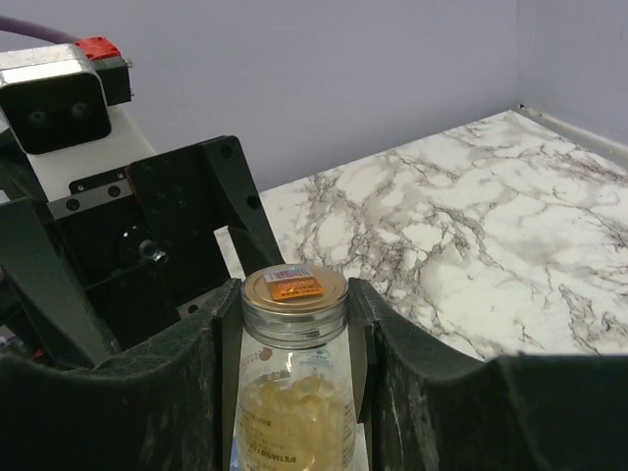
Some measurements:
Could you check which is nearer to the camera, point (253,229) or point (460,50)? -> point (253,229)
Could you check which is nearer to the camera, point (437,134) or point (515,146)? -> point (515,146)
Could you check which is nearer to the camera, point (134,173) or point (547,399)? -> point (547,399)
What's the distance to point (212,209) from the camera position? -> 21.6 cm
